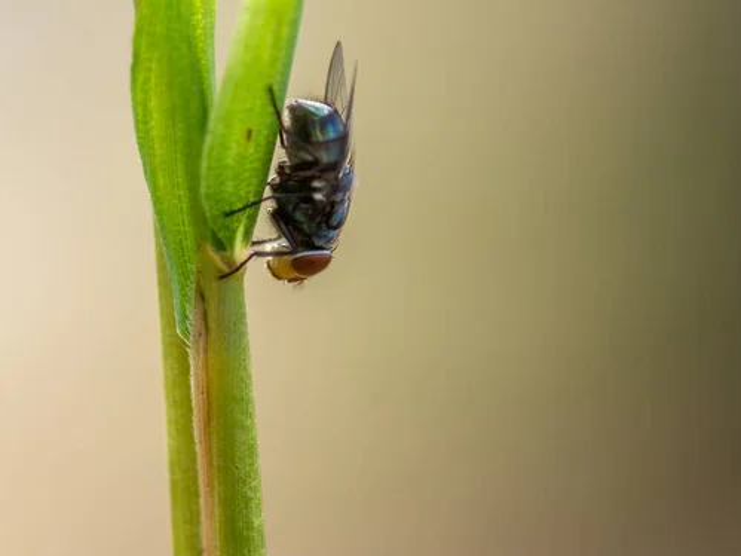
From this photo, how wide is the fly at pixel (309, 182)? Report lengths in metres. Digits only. 0.003
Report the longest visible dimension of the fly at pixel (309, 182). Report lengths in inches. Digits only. 0.4
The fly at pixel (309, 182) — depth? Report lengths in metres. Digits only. 0.057
